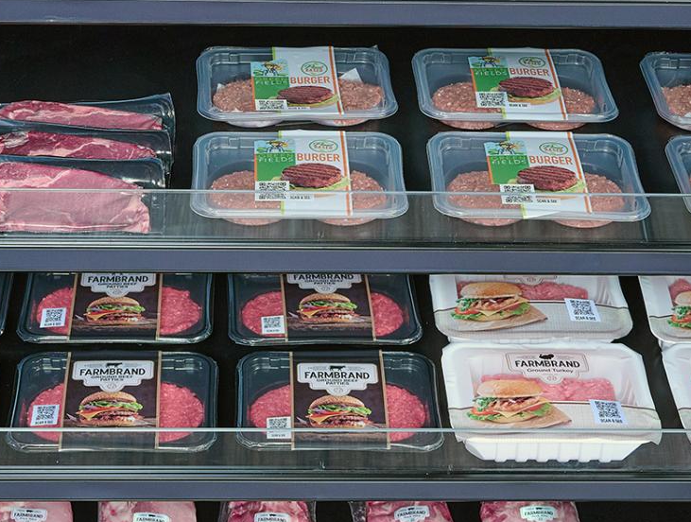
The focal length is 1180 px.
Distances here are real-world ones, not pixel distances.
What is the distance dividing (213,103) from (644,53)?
3.22ft

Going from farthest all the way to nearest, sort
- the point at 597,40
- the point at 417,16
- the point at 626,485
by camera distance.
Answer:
the point at 597,40 → the point at 626,485 → the point at 417,16

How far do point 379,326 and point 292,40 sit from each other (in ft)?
2.19

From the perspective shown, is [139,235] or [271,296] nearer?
[139,235]

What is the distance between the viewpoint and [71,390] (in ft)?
7.94

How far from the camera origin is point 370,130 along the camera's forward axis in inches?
96.0

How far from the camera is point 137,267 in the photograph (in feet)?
6.91

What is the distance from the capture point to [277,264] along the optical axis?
6.97 ft

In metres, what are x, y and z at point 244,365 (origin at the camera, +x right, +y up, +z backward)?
(-0.21, -0.22, -2.46)

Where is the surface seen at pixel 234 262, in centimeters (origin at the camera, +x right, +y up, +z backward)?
(-20, 0, -211)

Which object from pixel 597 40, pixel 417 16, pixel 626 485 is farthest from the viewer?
pixel 597 40

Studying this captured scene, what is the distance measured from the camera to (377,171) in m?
2.38

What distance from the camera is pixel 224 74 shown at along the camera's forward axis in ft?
8.34

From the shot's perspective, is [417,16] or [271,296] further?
[271,296]

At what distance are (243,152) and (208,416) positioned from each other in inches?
21.0

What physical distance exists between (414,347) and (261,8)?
3.02 ft

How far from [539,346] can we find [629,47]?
2.39ft

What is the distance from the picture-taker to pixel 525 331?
2532mm

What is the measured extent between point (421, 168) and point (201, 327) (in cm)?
59

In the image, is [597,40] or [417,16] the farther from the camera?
[597,40]

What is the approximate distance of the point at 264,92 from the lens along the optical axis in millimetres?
2467

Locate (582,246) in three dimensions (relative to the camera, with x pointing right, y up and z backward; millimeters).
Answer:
(429, 27, -2148)

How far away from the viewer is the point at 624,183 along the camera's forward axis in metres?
2.38
